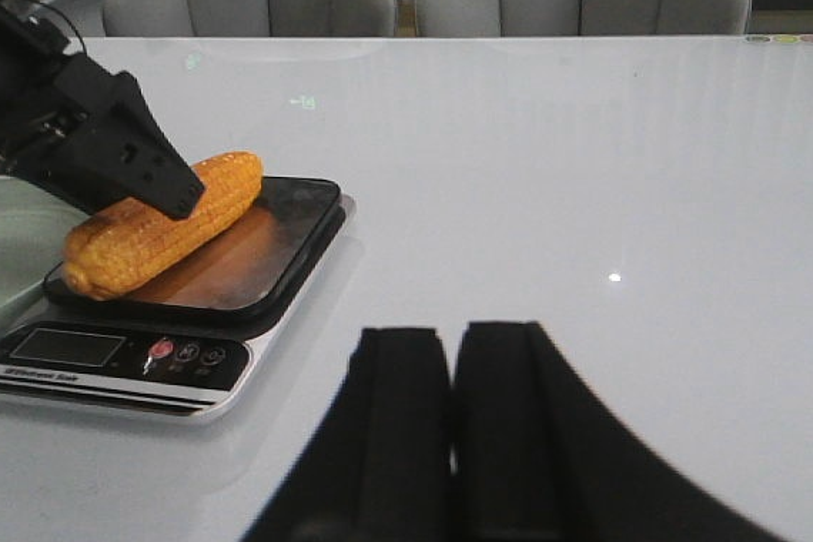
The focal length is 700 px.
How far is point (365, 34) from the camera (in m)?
1.110
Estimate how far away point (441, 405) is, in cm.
9.4
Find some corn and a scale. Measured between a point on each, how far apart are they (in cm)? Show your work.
Corn: at (127, 244), depth: about 35.6 cm
Scale: at (174, 348), depth: about 35.4 cm
Gap across the image: about 5.7 cm
Depth gap = 35.6 - 35.4 = 0.2 cm
Total distance = sqrt(gap across the image^2 + depth gap^2) = sqrt(5.7^2 + 0.2^2) = 5.7 cm
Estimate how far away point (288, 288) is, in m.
0.385
